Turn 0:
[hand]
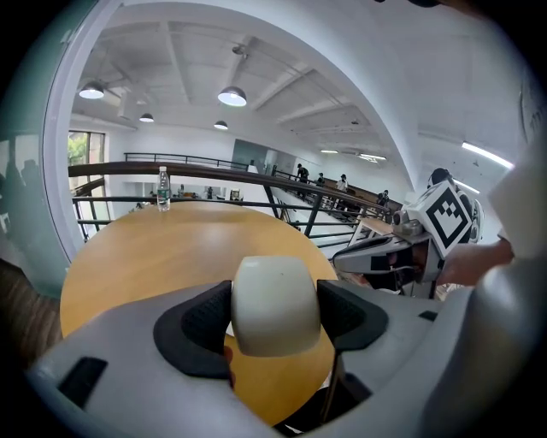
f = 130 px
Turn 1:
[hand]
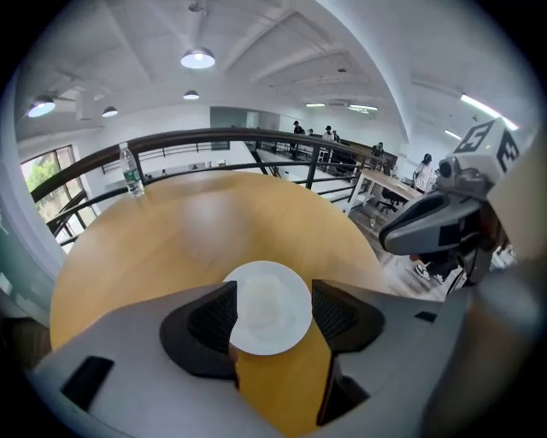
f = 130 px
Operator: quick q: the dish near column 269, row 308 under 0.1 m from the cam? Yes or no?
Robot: No.
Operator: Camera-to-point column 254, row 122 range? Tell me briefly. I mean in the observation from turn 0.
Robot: The depth is 5.15 m.
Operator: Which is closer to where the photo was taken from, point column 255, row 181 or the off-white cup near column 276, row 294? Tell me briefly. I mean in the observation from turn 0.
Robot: The off-white cup near column 276, row 294, by the look of it.
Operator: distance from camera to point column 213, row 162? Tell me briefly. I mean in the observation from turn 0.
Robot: Around 5.39 m.
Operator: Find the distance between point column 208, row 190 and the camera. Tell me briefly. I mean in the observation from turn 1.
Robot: 0.47 m or so.
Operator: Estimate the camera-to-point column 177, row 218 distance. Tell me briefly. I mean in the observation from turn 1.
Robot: The depth is 0.32 m.
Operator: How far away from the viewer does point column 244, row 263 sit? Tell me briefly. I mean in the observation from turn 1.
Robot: Around 0.24 m.
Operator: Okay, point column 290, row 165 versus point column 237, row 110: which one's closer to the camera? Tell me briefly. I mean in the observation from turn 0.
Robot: Point column 237, row 110 is closer.
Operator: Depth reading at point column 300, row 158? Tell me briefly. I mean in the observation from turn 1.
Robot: I'd say 4.89 m.
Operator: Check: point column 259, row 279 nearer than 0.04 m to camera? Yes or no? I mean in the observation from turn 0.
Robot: No.
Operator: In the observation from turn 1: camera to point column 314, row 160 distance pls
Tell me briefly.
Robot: I'd say 1.10 m.
